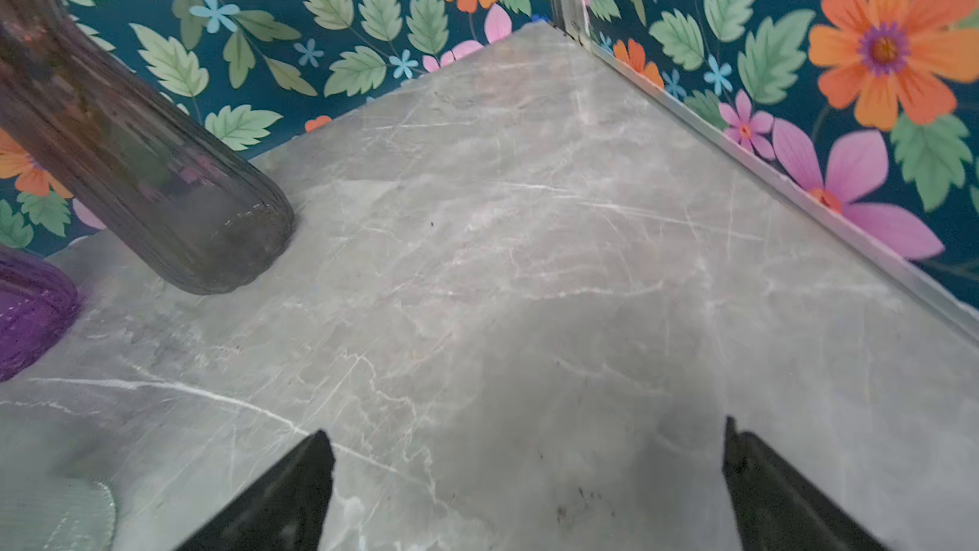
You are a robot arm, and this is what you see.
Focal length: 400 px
Current distance from fingertips to the pink flower @ (749, 128)? Roughly is fine.
340 mm

Find the left/right offset of the dark vase @ (180, 198) relative to the tips of the gripper. Roughly is fine.
236 mm left

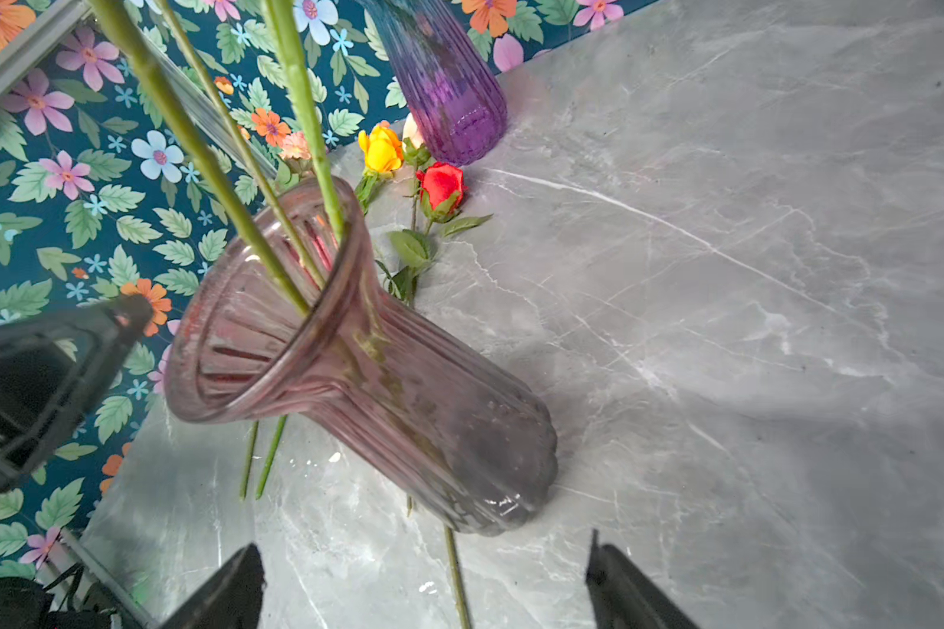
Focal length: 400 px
Current distance from fingertips to the smoky-pink vase @ (356, 364)? Roughly is fine.
69 mm

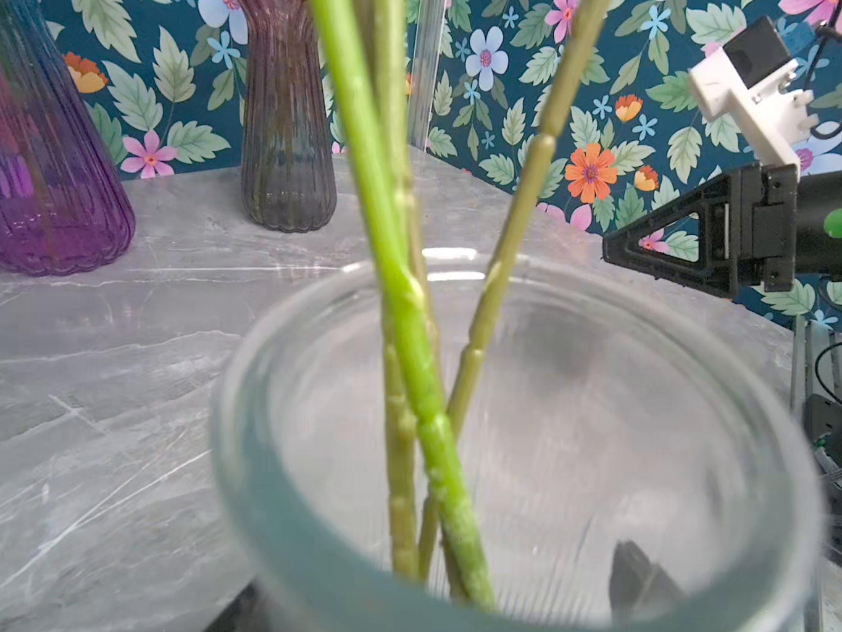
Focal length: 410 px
Current distance from fingertips to the purple vase @ (45, 216)? Roughly is fine.
411 mm

